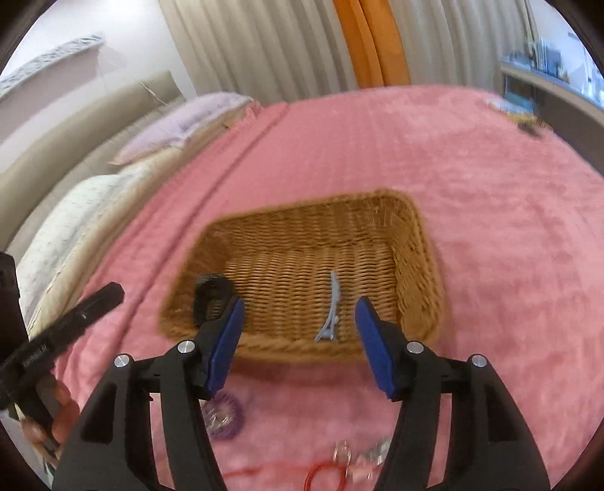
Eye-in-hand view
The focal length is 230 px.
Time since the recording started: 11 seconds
Between the basket located at <412, 242> and the spot at <198, 62>, how far is it in mm? No need to be exact.
2277
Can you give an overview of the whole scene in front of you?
You are looking over a bed covered with a pink bedspread, with pillows along the left side and pale and orange curtains behind it. A wicker basket with a couple of items inside rests on the bed, and some small items, including a purple coil and a red loop, lie nearer to you. Your black gripper fingers with blue tips reach in from the bottom, and a hand is partly visible at the left edge.
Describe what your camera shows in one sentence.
A wicker basket holding a dark rounded item and a light blue-grey item sits on a pink bedspread, with small accessories lying in front of it and black and blue gripper fingers in the foreground.
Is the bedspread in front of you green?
No, it's pink.
How far back is the spot at <322, 260> relative to the spot at <361, 356>, as seen by the camera in mm? No need to be exact.
138
Estimate how far from the lens the basket located at <412, 242> is. Answer in mm. No need to be exact.
208
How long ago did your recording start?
11 seconds ago
